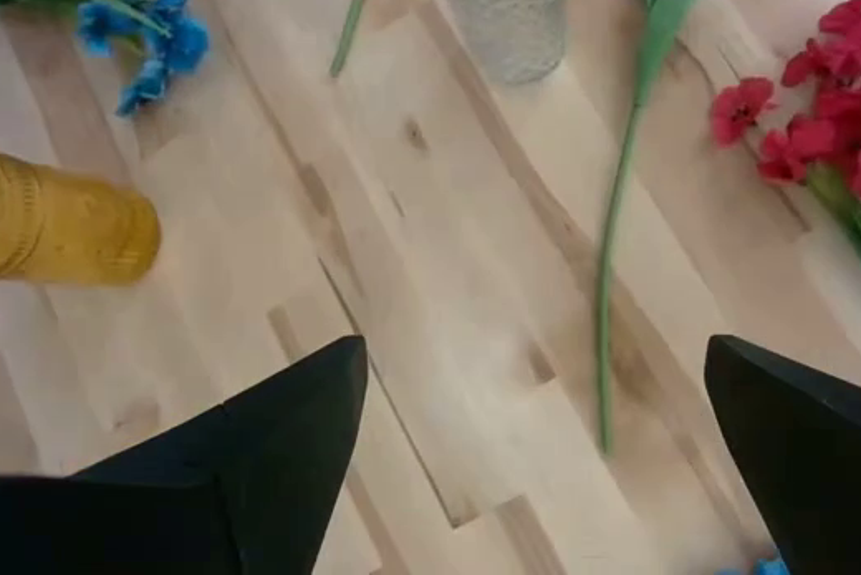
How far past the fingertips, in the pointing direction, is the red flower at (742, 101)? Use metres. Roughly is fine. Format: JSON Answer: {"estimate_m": 0.19}
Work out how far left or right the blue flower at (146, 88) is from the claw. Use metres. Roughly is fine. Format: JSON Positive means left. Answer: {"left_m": 0.23}
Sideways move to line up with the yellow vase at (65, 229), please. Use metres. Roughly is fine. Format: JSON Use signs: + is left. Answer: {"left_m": 0.23}
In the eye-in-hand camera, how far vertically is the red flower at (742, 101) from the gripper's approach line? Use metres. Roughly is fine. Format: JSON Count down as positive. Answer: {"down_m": -0.04}
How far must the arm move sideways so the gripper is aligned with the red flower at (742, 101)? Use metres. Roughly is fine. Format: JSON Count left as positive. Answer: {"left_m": -0.11}
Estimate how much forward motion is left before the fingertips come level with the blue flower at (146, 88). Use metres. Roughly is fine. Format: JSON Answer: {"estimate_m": 0.25}
